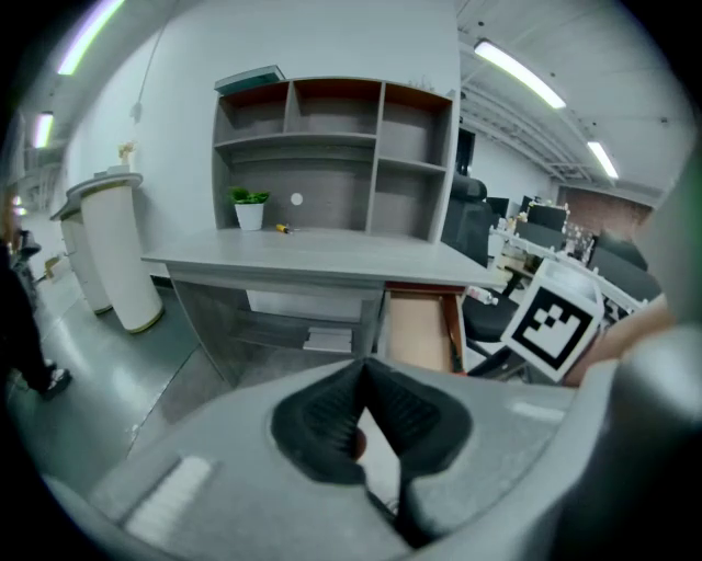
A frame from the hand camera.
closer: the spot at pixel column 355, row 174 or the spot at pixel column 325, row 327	the spot at pixel column 355, row 174
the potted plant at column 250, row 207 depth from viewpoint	50.6 centimeters
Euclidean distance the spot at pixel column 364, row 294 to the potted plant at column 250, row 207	50.9 centimeters
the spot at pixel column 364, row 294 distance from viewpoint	37.5 centimeters
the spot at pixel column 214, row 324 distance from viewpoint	54.7 centimeters
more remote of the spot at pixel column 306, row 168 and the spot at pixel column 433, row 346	the spot at pixel column 306, row 168
